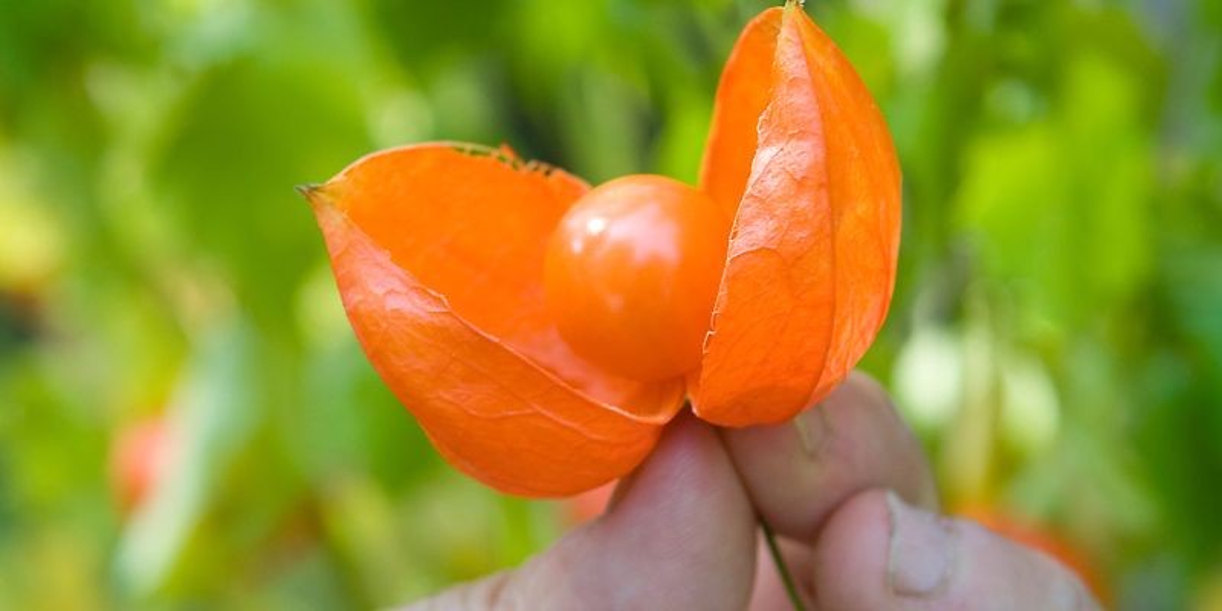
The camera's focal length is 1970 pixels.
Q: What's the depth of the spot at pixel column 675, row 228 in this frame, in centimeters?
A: 18.3 cm
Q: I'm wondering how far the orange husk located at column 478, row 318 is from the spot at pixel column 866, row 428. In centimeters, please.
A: 4.2 cm
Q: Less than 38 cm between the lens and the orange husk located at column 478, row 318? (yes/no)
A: yes
